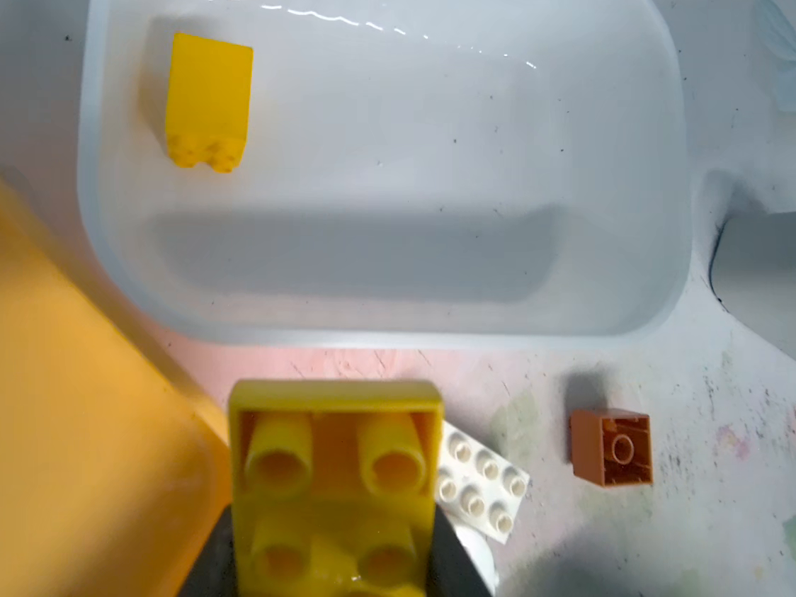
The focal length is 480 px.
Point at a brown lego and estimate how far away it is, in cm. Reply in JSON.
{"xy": [612, 439], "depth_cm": 24.4}
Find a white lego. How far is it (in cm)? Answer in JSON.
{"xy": [480, 483], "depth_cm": 22.1}
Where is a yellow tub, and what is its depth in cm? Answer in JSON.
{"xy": [3, 489], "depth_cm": 18.2}
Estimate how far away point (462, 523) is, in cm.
21.5
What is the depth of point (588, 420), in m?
0.246
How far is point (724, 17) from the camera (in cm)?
33.9
